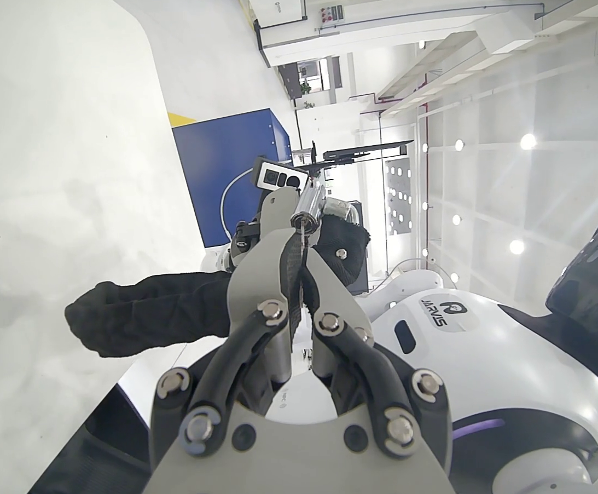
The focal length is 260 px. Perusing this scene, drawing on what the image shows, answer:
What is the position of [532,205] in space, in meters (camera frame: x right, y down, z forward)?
(3.892, -0.703, 4.133)

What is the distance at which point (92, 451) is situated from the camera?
1.994 feet

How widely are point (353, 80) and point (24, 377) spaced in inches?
315.62

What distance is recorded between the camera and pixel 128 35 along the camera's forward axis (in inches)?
19.30

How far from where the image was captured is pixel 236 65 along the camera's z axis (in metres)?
3.52

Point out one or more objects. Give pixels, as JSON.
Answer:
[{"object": "keyhole", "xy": [302, 223]}]

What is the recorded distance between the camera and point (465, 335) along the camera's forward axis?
311mm

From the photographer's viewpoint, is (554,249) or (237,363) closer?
(237,363)

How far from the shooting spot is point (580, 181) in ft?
11.03

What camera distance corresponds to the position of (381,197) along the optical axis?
6.84 metres

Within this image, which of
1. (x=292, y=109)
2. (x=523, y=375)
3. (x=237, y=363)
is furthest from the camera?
(x=292, y=109)

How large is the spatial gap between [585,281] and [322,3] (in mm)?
5889

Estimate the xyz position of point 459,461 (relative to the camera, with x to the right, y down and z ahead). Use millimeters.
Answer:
(177, 236, 263)

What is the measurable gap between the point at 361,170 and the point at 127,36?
21.605 ft

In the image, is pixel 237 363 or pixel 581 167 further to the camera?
pixel 581 167

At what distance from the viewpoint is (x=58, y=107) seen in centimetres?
32.7

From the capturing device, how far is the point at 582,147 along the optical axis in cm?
328.1

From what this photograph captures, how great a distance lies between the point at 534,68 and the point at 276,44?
4425 mm
